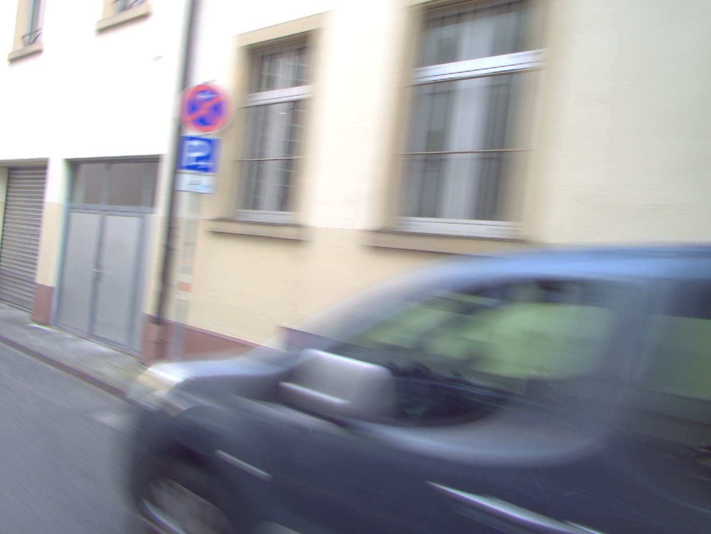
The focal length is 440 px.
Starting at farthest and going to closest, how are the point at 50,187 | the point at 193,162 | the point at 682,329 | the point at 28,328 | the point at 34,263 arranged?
the point at 34,263, the point at 50,187, the point at 28,328, the point at 193,162, the point at 682,329

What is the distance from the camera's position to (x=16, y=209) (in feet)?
31.8

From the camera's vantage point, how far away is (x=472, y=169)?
3.76 m

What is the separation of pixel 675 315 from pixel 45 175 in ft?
34.7

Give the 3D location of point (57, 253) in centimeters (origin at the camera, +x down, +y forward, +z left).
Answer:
(-23, 768, 523)

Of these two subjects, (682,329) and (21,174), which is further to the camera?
(21,174)

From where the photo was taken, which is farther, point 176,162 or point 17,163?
point 17,163

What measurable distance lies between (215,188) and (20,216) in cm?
669

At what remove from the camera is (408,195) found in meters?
4.15

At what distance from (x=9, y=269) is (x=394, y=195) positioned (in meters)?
9.48

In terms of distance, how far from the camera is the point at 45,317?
7.58 m

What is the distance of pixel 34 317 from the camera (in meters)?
7.76

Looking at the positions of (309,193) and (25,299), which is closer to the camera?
(309,193)

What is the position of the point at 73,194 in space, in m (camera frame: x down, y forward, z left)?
(-1.24, 7.84, 5.05)

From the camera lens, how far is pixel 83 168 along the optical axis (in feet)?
26.1

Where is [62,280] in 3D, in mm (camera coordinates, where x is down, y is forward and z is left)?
(231, 7650, 5138)

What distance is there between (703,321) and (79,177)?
9.11 m

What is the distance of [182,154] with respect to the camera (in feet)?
17.1

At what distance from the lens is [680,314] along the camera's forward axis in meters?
1.18

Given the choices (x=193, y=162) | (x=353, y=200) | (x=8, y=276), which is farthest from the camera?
(x=8, y=276)

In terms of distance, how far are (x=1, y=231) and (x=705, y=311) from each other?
40.4ft

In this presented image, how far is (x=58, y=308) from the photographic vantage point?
7.62 meters

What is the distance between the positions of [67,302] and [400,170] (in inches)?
256
